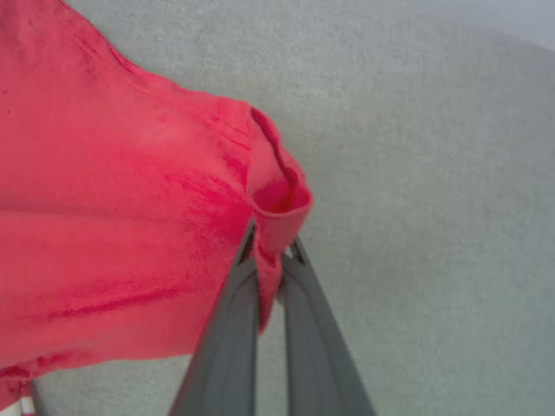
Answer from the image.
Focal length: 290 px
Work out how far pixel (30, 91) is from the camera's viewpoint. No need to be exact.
approximately 18 cm

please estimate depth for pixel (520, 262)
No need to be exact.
approximately 22 cm

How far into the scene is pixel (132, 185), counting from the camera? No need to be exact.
approximately 18 cm

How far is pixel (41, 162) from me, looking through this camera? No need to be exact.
approximately 18 cm

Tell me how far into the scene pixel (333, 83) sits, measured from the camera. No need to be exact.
approximately 21 cm

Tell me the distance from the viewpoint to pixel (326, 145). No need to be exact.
approximately 20 cm

